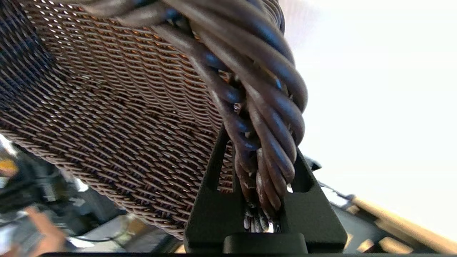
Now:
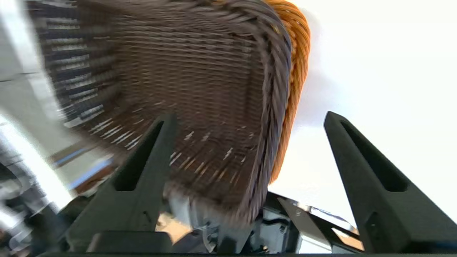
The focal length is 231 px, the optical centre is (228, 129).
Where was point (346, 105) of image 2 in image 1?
[333, 36]
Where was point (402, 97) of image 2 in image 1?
[397, 26]
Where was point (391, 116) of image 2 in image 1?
[381, 50]
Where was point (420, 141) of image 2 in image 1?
[410, 81]
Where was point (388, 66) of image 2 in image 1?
out of view
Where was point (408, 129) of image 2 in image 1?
[398, 67]
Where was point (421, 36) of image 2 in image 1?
out of view
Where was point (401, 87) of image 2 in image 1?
[397, 13]
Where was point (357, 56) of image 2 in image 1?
out of view
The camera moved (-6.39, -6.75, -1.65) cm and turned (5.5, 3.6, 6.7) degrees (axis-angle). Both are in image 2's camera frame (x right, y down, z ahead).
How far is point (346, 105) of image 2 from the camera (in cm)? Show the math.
In image 1: (333, 36)
Lens distortion: small
Without the rotation = (333, 36) rotated by (-5.5, -3.6, -6.7) degrees = (303, 53)
Parallax in y = 53 − 105 = -52 px
Pixels from centre = 53 − 129 = -76 px
Depth = (focal length × move down − pixels from centre × move ahead) / parallax = (231 × (-6.75) − (-76) × (-1.65)) / (-52) = (-1559.25 − 125.4) / (-52) = -1684.65 / (-52) = 32.4 cm
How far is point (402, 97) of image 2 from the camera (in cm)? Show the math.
In image 1: (397, 26)
Lens distortion: small
Without the rotation = (397, 26) rotated by (-5.5, -3.6, -6.7) degrees = (359, 39)
Parallax in y = 39 − 97 = -58 px
Pixels from centre = 39 − 129 = -90 px
Depth = (focal length × move down − pixels from centre × move ahead) / parallax = (231 × (-6.75) − (-90) × (-1.65)) / (-58) = (-1559.25 − 148.5) / (-58) = -1707.75 / (-58) = 29.4 cm
